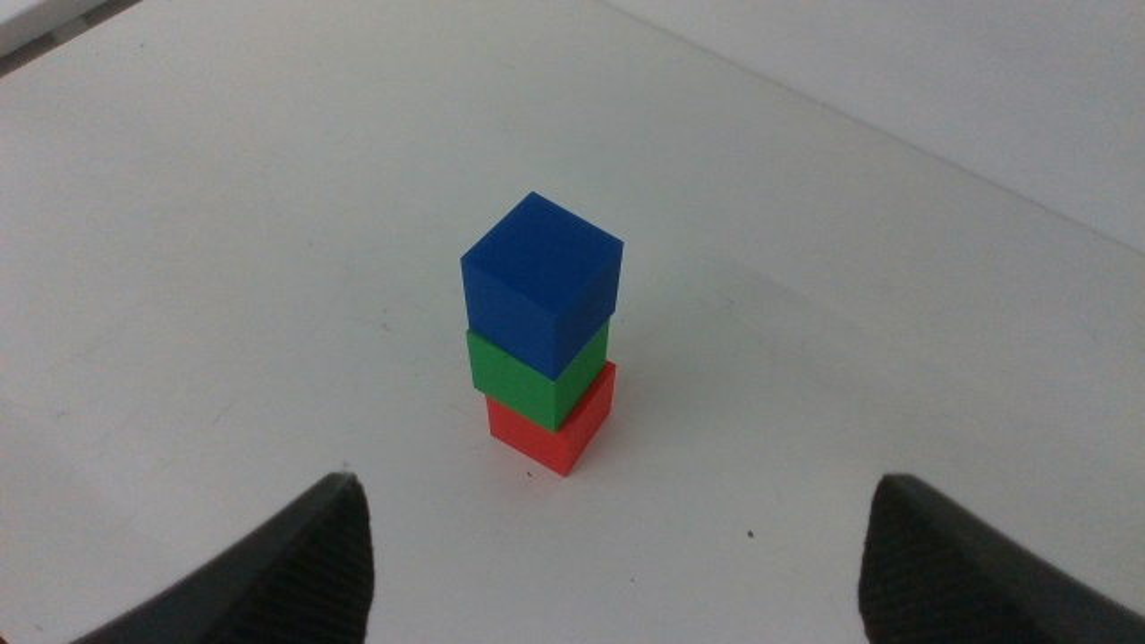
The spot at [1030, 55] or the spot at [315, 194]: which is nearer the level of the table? the spot at [315, 194]
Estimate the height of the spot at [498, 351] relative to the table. 10.2 cm
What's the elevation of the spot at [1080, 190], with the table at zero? 2.0 cm
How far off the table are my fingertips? 30.6 cm
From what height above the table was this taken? 42.2 cm
